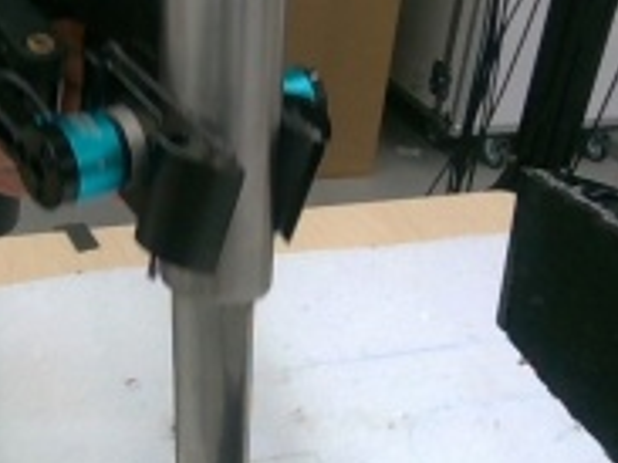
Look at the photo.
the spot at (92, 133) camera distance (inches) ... 4.6
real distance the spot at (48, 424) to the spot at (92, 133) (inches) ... 14.3
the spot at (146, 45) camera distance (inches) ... 6.6
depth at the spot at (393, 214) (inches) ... 28.8
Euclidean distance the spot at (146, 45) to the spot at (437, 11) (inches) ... 87.0
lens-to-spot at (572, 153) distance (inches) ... 61.5
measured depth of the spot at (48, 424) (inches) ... 17.0
